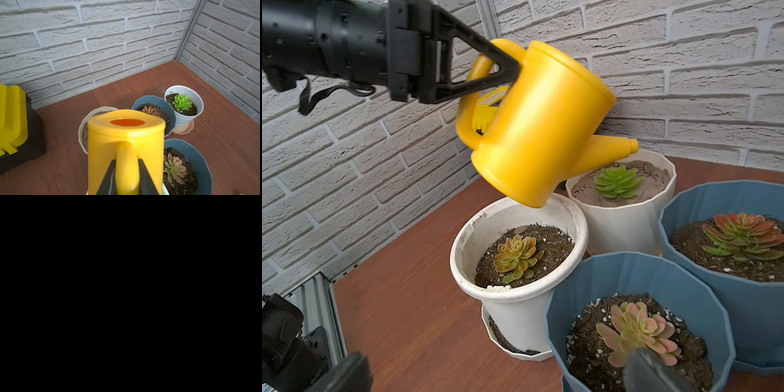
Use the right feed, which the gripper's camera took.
Give the sideways, vertical and forward/back distances from the fingertips to the yellow watering can near (540, 122). I need it in m. No need to be exact. Number only. Count left and up and forward as positive.
(-0.03, 0.05, 0.17)
Does the wide white pot near (518, 306) appear on the right-hand side relative to the gripper?
Yes
Determine the axial distance between the fingertips and the ribbed white pot near (619, 218). I need it in m. No need to be exact. Number only.
0.24
How far in front of the tool tip does the wide white pot near (518, 306) sit along the gripper's axis, ignoring sideways offset, in m? No need to be exact. Number only.
0.15
How far should you strafe to line up with the yellowish-green succulent near (515, 256), in m? No need to be exact. Number only. Use signs: + is left.
-0.02
Depth reading at the yellowish-green succulent near (515, 256), in m? No need to be exact. Number only.
0.34
